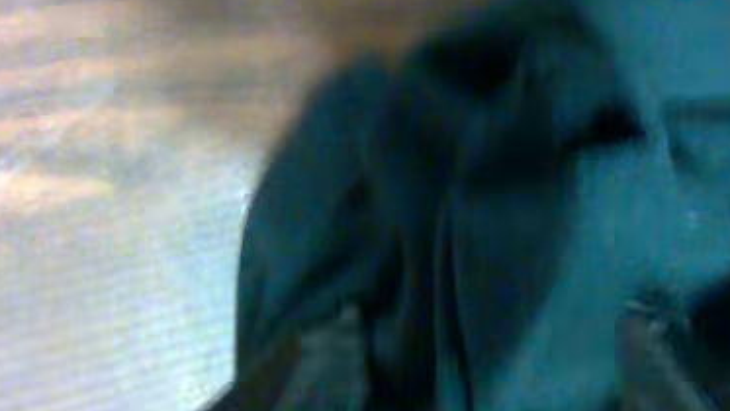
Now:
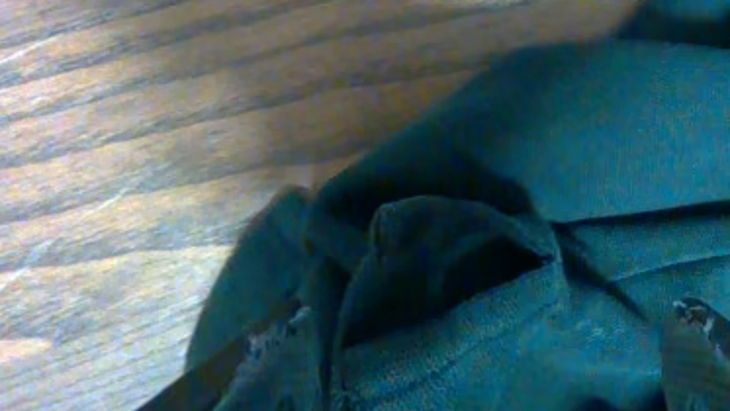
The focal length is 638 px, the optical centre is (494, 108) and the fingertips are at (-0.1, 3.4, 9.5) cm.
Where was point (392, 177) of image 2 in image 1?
[500, 36]
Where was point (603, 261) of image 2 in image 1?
[689, 140]
